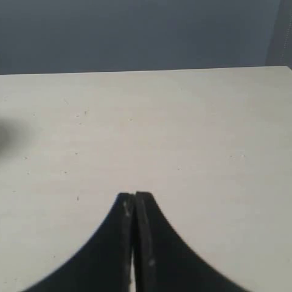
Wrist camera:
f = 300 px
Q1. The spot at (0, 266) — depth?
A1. 29.1cm.

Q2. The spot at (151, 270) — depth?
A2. 6.8cm.

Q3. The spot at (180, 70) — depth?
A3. 66.7cm.

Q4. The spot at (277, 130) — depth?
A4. 47.8cm.

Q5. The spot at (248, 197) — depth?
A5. 36.5cm.

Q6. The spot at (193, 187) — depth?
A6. 37.7cm.

